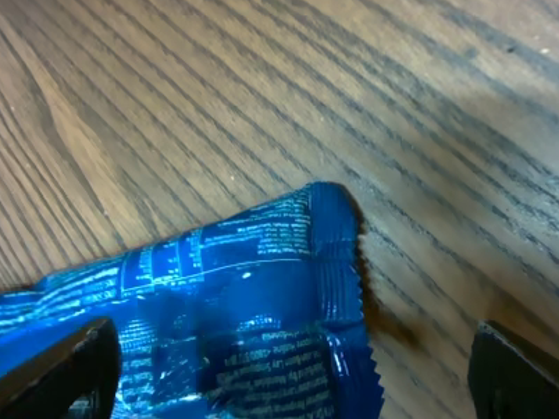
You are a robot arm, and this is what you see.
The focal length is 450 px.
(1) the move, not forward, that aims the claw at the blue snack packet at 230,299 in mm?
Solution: left: 15 mm, up: 1 mm
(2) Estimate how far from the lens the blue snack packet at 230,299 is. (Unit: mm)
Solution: around 106 mm
